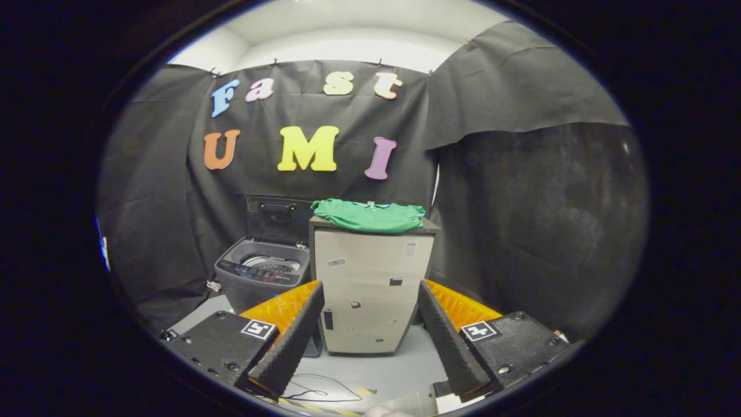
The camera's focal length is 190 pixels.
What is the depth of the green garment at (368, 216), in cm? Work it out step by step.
Actual size ≈ 32.4 cm
Opposite edges: (312, 212), (423, 221)
Apparent size = √((423 − 312)² + (221 − 212)²) = 111 px
Depth = focal length × actual size / apparent size = 190 × 32.4 / 111 = 55.5 cm
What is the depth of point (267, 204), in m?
0.767
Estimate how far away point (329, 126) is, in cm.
98.5
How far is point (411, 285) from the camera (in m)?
0.571
